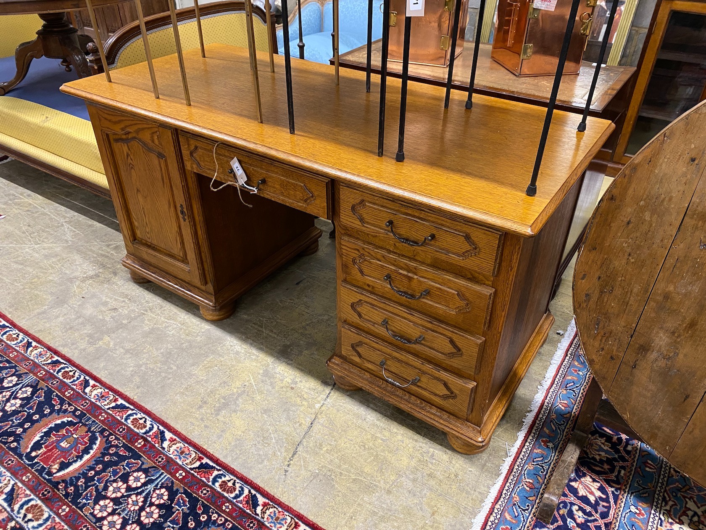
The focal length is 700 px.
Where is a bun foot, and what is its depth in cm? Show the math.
Pixel: (467, 444)
Opposite edges: (447, 439), (486, 448)
Size in pixels = √((486 − 447)² + (448 − 439)²) = 40 px
Physical size ≈ 12.2 cm
Depth = focal length × physical size ÷ size in pixels = 700 × 12.2 ÷ 40 = 213.5 cm
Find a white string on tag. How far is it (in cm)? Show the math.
Pixel: (225, 183)
Opposite edges: (213, 146), (248, 207)
Size in pixels = √((248 − 213)² + (207 − 146)²) = 70 px
Physical size ≈ 21.9 cm
Depth = focal length × physical size ÷ size in pixels = 700 × 21.9 ÷ 70 = 219.0 cm
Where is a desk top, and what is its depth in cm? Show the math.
Pixel: (349, 133)
Opposite edges: (66, 86), (578, 175)
Size in pixels = √((578 − 66)² + (175 − 86)²) = 520 px
Physical size ≈ 153.0 cm
Depth = focal length × physical size ÷ size in pixels = 700 × 153.0 ÷ 520 = 206.0 cm
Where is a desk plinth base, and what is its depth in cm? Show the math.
Pixel: (438, 417)
Opposite edges: (341, 387), (515, 391)
Size in pixels = √((515 − 341)² + (391 − 387)²) = 174 px
Physical size ≈ 54.5 cm
Depth = focal length × physical size ÷ size in pixels = 700 × 54.5 ÷ 174 = 219.3 cm
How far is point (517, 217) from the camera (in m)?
1.686
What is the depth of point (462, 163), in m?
1.903
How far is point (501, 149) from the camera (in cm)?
197.8
